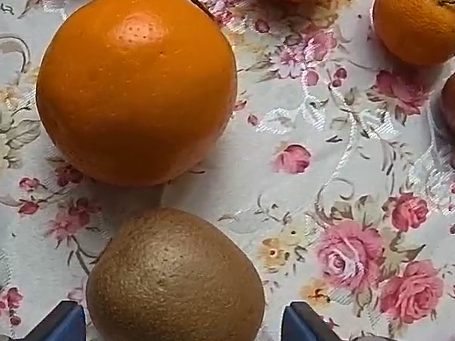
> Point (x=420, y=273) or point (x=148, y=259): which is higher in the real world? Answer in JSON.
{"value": "point (x=148, y=259)"}
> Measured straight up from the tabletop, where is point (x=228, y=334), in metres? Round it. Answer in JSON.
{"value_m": 0.04}
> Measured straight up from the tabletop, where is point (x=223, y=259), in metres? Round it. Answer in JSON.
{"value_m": 0.04}
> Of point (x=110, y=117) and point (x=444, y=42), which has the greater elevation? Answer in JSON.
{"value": "point (x=110, y=117)"}
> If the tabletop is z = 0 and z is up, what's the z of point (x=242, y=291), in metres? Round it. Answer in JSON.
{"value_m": 0.03}
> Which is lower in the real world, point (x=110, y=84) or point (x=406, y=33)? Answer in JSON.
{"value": "point (x=406, y=33)"}
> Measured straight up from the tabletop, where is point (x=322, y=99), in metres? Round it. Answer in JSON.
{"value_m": 0.00}
